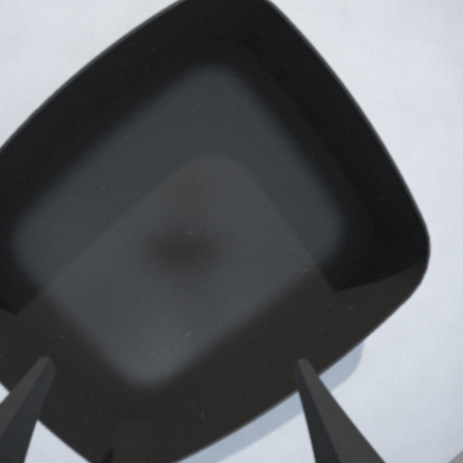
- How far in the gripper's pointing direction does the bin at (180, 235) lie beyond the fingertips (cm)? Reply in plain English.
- Only counting the approach direction, the bin at (180, 235) is forward of the fingertip plane by 11.6 cm.
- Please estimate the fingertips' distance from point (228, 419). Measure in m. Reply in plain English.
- The gap from the gripper tips to point (228, 419) is around 0.108 m.
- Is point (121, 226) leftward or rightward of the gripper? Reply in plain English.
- Relative to the end effector, point (121, 226) falls on the left.
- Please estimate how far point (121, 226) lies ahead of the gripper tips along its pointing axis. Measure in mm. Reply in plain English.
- The axial distance from the jaws to point (121, 226) is 116 mm.
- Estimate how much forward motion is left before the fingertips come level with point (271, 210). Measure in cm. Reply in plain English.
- Depth-wise, along the approach, point (271, 210) lies in front of the fingers by 12.1 cm.
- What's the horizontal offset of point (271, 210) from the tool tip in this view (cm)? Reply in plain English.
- The left-right offset of point (271, 210) with respect to the end effector is 5.6 cm to the right.
